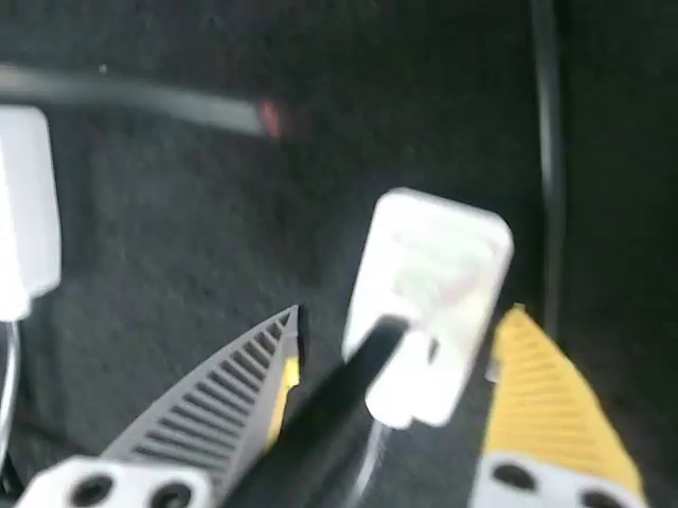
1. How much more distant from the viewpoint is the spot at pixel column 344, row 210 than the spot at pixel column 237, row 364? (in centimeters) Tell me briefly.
The spot at pixel column 344, row 210 sits 2.5 cm further back.
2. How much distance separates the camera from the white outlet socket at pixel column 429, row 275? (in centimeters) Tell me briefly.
11.5 cm, roughly.
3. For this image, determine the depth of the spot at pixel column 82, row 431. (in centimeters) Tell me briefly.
Approximately 16.1 cm.
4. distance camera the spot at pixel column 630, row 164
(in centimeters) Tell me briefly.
Somewhere near 11.6 cm.
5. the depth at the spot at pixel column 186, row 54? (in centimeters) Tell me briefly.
I'd say 12.5 cm.
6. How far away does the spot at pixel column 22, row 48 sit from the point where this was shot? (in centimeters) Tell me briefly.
Maybe 13.1 cm.
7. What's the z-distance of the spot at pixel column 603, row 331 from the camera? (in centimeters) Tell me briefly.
Its depth is about 12.7 cm.
